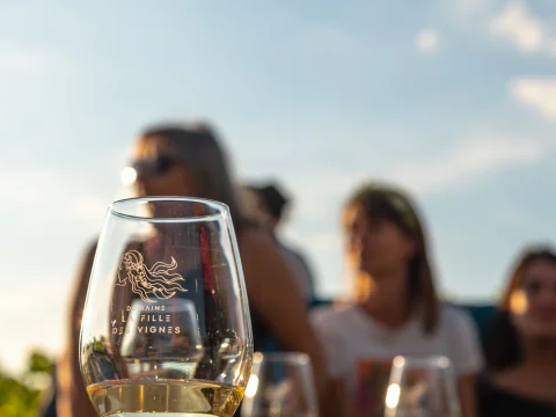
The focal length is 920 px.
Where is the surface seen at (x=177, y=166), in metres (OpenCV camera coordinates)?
(-0.28, -0.12, 2.59)

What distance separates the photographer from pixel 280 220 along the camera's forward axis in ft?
18.6

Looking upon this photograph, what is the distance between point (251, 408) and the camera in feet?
5.42

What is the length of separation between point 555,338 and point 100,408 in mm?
3699

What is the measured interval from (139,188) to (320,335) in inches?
73.1

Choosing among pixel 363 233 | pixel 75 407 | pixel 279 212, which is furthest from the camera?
pixel 279 212

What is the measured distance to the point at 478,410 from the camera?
13.9 feet

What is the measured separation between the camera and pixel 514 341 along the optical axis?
4325 mm

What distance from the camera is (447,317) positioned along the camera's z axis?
4204 mm

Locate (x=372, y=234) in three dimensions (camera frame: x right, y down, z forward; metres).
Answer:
(0.41, 0.11, 4.04)

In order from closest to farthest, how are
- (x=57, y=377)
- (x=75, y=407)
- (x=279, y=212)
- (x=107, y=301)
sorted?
1. (x=107, y=301)
2. (x=75, y=407)
3. (x=57, y=377)
4. (x=279, y=212)

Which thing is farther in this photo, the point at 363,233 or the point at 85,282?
the point at 363,233

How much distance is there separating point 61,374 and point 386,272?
7.26 feet

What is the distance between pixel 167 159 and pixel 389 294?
187cm

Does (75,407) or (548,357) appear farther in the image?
(548,357)

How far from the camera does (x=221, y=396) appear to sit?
2.76ft

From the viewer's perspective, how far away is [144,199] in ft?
2.77

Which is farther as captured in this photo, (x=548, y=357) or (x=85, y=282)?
(x=548, y=357)

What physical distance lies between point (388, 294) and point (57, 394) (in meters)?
1.94

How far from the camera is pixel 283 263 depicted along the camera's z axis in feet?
9.46

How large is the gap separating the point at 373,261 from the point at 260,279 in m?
1.22

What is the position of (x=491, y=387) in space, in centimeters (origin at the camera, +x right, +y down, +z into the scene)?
(100, 84, 434)

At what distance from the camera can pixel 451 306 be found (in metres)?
4.37
